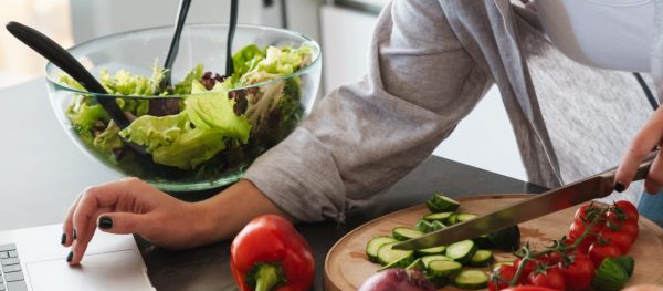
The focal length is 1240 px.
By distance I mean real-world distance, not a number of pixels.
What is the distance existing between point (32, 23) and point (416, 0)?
1.97 meters

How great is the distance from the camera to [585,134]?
5.60 ft

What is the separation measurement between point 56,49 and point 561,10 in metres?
0.61

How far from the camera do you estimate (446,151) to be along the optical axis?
3.38 meters

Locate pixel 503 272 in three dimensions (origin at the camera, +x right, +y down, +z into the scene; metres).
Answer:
(0.16, 0.12, 1.16)

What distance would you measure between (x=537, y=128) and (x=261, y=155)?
1.23 ft

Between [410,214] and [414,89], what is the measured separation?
0.20 m

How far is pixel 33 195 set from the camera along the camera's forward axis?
157 cm

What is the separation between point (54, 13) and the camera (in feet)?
10.9

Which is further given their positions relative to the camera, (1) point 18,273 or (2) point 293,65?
(2) point 293,65

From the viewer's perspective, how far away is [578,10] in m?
1.48

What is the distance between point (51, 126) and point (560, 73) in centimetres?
73

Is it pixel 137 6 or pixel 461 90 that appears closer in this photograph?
pixel 461 90

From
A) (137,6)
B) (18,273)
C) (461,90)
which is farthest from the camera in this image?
(137,6)

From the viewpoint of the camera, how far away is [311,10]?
3.67 m

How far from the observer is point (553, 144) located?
1.74 metres

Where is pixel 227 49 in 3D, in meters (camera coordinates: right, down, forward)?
(-0.14, -0.13, 1.68)

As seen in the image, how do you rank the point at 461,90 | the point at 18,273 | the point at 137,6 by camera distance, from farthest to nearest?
the point at 137,6, the point at 461,90, the point at 18,273

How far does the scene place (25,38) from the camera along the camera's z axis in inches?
56.6

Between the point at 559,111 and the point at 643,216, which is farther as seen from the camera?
the point at 559,111

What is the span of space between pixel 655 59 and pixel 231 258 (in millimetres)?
520

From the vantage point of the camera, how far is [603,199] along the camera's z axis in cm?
168

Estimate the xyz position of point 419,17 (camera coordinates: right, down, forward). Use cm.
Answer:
(11, -16, 154)
